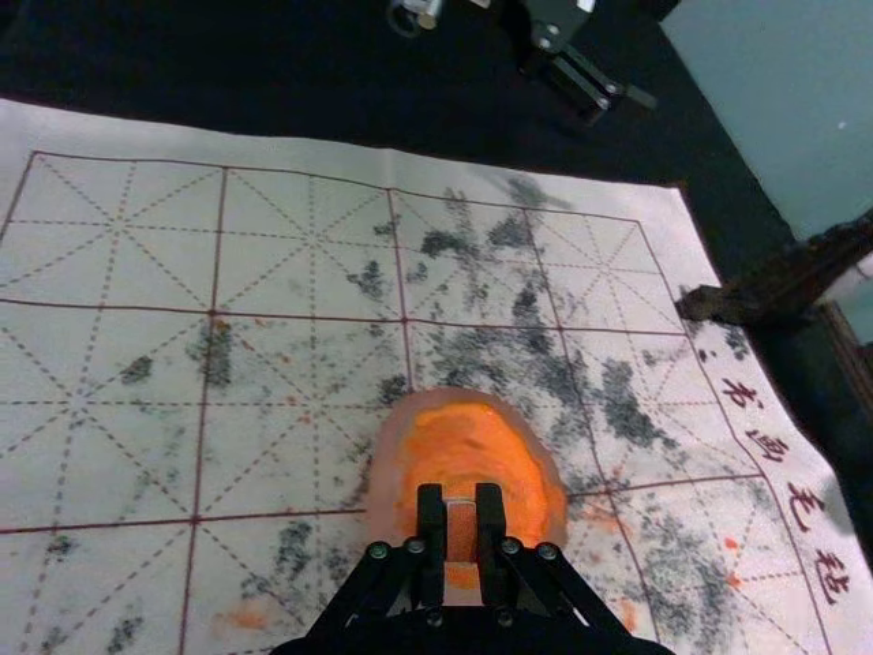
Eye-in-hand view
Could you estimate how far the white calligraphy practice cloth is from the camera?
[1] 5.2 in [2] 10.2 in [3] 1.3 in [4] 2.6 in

2

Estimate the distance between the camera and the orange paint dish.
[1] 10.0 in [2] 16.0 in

1

